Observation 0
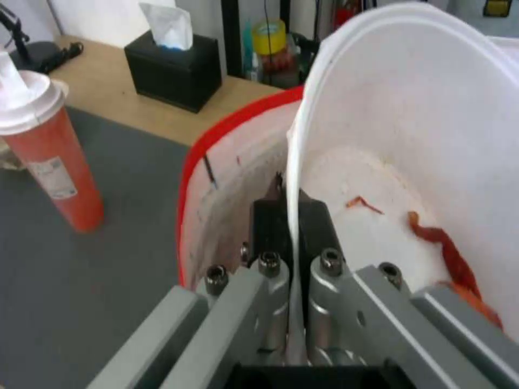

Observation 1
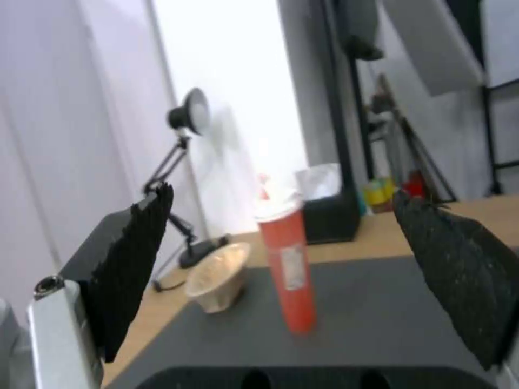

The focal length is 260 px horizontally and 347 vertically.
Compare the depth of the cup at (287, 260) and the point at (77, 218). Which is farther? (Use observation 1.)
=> The point at (77, 218)
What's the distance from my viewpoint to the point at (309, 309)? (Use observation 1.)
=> Around 47.2 cm
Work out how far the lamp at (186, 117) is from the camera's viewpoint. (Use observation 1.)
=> Around 84.7 cm
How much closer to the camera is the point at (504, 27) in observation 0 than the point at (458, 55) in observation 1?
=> 75.7 cm
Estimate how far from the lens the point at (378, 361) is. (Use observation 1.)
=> Around 37.6 cm
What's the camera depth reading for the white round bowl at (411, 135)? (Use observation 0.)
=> Around 20.4 cm
